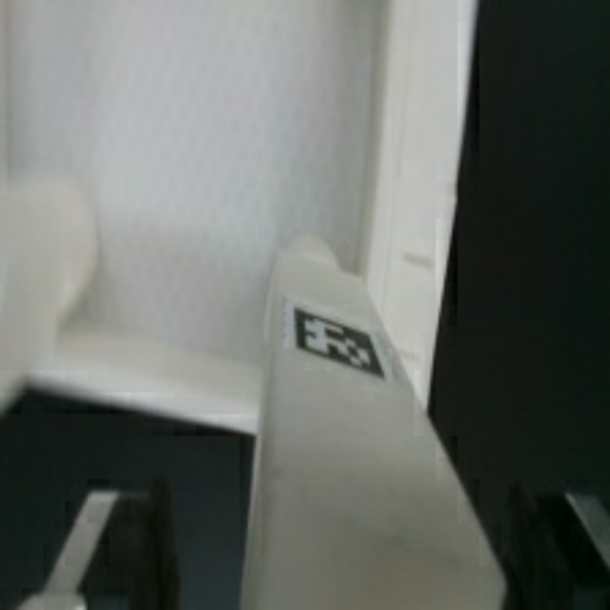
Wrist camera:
Work out how far the spot at [213, 83] is from the camera's viewpoint. In mm, please. 171 mm
Estimate the real-world distance between the leg @ [344, 437] and the spot at [298, 148]. In mm, please. 112 mm
Need depth of the leg @ [344, 437] from the camera. In mm, please. 74 mm
distance from the spot at [483, 208] to the spot at [300, 118]? In mm, please. 80 mm
Does the spot at [483, 208] lie farther from the camera than the spot at [396, 205]? yes
need distance the spot at [213, 83] to the spot at [91, 126]
In mm, please. 50 mm
Less than 400 mm from the camera: is that where the spot at [298, 148] is? yes
What's the distance to the spot at [300, 118] from the camera position? In mm, please. 174 mm
